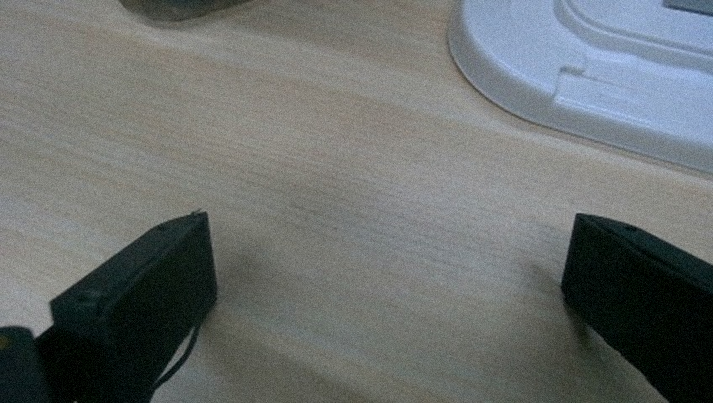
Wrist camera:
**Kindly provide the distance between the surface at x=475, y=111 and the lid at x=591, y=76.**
1.5 in.

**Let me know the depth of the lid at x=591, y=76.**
4.7 in.

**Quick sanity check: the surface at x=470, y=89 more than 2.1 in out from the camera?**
Yes.

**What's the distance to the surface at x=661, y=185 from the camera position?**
4.4 in.

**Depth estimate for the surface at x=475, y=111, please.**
4.9 in.

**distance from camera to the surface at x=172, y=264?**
2.6 in.

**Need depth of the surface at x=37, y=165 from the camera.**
4.5 in.

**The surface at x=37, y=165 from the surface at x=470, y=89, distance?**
5.7 in.

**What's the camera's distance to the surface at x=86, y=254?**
4.0 in.

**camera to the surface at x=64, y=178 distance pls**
4.4 in.

